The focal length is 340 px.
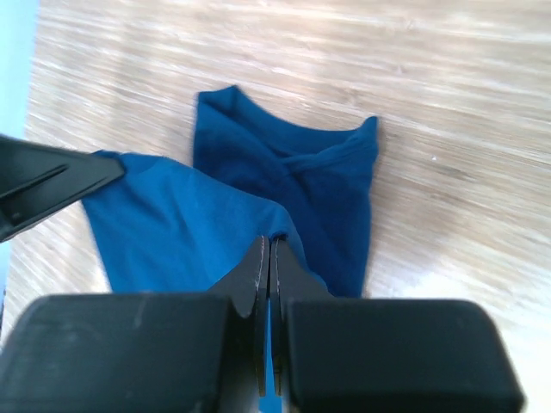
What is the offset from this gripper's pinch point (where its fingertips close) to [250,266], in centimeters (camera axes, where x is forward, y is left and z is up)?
(-4.4, 0.6, -0.1)

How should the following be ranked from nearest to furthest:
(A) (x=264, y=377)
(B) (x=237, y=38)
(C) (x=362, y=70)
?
(A) (x=264, y=377) → (C) (x=362, y=70) → (B) (x=237, y=38)

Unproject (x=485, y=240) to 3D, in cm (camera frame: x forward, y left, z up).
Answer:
(20.8, -13.1, -2.1)

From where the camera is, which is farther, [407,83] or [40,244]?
[40,244]

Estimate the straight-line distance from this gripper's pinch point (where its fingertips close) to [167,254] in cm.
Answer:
11.5

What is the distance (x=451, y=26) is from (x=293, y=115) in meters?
0.122

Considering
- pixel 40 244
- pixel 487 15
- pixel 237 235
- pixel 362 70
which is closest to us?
pixel 237 235

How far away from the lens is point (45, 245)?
489 mm

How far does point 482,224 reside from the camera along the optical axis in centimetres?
20.9

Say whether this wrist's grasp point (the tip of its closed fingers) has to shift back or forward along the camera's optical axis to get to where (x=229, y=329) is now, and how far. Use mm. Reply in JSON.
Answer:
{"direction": "back", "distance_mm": 107}

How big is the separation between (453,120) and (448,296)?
0.115 meters

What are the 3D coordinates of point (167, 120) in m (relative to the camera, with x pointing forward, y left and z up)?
(0.345, 0.112, 0.088)

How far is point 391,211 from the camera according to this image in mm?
237

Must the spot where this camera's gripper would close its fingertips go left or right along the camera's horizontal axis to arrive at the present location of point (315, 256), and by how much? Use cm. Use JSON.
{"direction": "right", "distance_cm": 3.1}

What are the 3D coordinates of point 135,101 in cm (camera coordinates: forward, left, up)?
(36.9, 15.6, 11.5)

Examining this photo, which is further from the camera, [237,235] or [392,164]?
[392,164]

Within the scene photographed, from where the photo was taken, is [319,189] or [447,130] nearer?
[447,130]

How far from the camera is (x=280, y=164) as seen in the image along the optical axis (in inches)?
10.26

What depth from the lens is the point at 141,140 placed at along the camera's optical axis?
0.368m

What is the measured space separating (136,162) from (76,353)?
23.3 centimetres

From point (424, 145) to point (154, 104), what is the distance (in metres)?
0.271

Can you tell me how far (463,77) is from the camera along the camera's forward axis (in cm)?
20.9

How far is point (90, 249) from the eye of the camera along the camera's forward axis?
430 mm

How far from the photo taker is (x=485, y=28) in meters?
0.202

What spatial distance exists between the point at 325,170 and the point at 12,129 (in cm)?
53.2

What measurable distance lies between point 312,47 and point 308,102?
0.137ft

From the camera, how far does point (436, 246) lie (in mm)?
223
